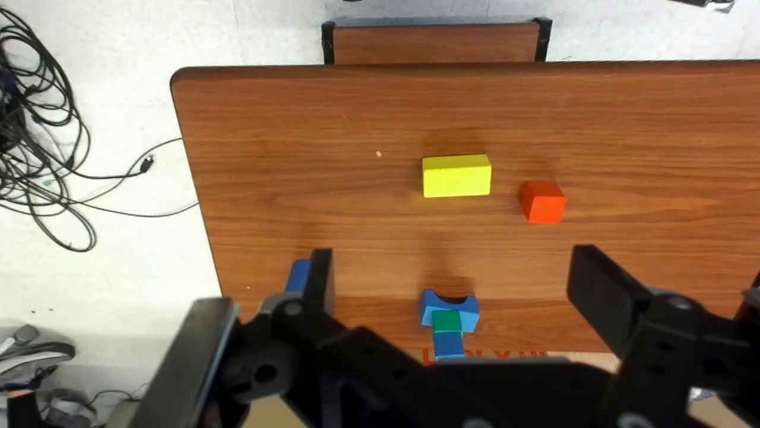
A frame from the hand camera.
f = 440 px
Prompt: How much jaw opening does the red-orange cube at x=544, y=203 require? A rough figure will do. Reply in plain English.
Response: The physical width of the red-orange cube at x=544, y=203 comes out to 43 millimetres.

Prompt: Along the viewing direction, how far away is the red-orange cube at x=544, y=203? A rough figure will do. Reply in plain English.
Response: The red-orange cube at x=544, y=203 has a depth from the camera of 403 millimetres.

